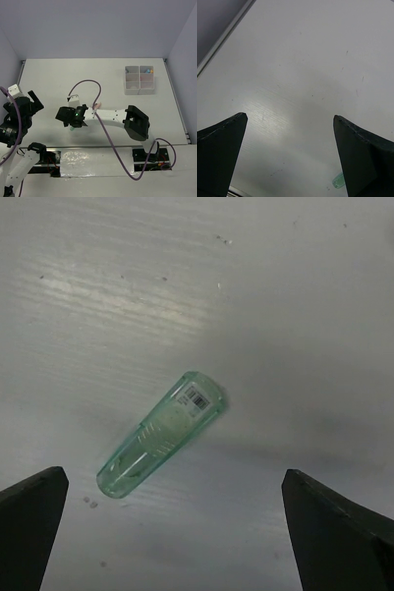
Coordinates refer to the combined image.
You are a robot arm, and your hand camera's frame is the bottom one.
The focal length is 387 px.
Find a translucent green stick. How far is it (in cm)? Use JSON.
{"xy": [162, 434], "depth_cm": 20.1}
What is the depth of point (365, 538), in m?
0.08
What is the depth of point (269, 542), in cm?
22.4
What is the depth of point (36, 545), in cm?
12.4
